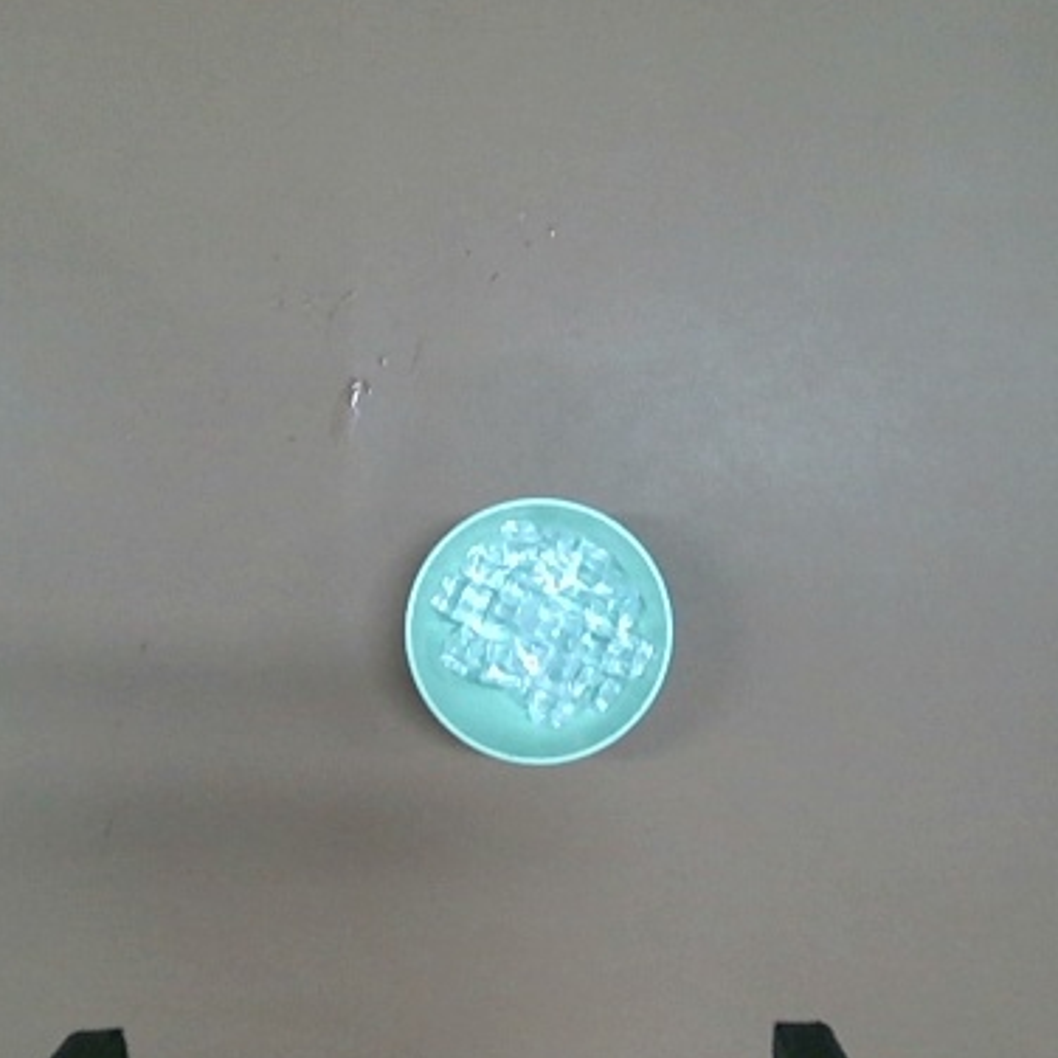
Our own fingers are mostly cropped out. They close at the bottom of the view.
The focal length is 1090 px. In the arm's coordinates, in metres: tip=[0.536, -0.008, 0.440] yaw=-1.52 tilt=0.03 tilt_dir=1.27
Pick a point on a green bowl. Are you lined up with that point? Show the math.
Green bowl: at (482, 716)
Going straight down, the gripper lands at: (520, 678)
Error right in the picture ≈ -0.020 m
Error up in the picture ≈ -0.020 m
Picture right, in the arm's axes = (cos(yaw), sin(yaw)) = (cos(-1.52), sin(-1.52)) = (0.051, -0.999)
Picture up, in the arm's axes = (-sin(yaw), cos(yaw)) = (0.999, 0.051)
Move = error right × picture right + error up × picture up = -0.020 × (0.051, -0.999) + (-0.020) × (0.999, 0.051) = (-0.021, 0.019) m
Target = tip + move = (0.536, -0.008) + (-0.021, 0.019) = (0.515, 0.011) m
Length of the move = √((-0.021)² + 0.019²) = 0.028 m
Lined up (within 0.02 m)? 0.028 ≥ 0.02, so no
